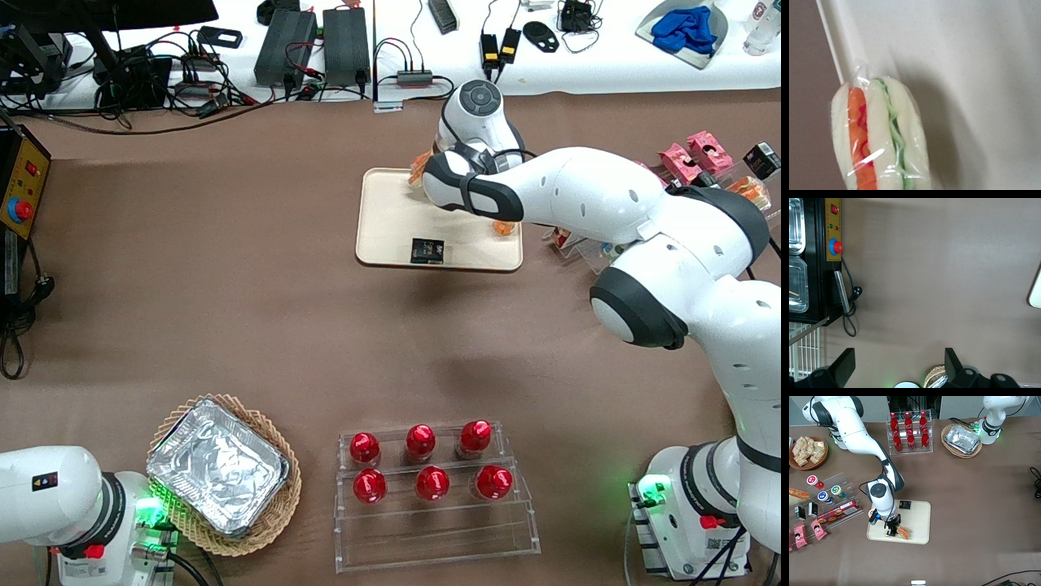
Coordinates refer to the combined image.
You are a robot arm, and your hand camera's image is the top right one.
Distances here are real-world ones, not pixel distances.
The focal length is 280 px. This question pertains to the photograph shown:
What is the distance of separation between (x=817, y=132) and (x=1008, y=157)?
16.3 cm

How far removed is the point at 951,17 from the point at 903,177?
10.0 centimetres

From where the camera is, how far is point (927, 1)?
0.172 metres

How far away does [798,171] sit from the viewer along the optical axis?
26.4 centimetres

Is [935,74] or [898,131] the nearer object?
[898,131]

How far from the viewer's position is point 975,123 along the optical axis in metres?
0.180

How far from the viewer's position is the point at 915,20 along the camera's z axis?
0.178m

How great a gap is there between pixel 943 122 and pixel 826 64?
0.106 meters

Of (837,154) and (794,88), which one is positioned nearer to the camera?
(837,154)

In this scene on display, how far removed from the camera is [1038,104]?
164 mm

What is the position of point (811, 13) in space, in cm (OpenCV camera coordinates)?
(-8.0, -6.2, 21.5)

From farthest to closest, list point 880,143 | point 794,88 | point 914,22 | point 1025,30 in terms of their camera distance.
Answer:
point 794,88, point 914,22, point 1025,30, point 880,143

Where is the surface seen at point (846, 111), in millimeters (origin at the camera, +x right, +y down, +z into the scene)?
(-32, 8, 129)

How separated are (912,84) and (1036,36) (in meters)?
0.081

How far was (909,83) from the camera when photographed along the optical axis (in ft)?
0.621

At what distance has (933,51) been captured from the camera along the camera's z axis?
178 millimetres

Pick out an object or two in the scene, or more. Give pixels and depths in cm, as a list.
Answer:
- tray floor (1024,76): 16.3 cm
- sandwich (882,162): 11.7 cm

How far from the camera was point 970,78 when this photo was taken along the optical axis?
0.174m
